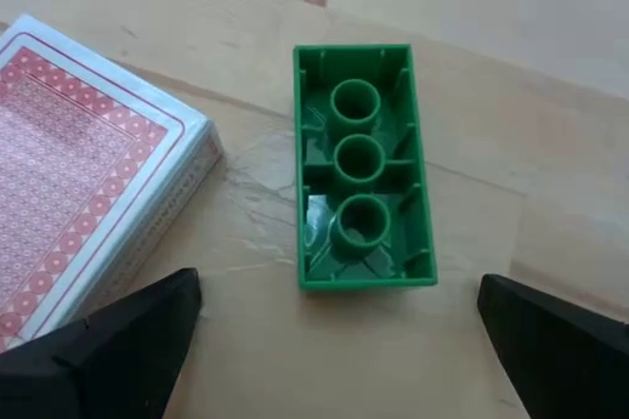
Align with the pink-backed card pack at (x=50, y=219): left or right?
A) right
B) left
B) left
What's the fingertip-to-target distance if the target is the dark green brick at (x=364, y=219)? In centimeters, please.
2.0cm
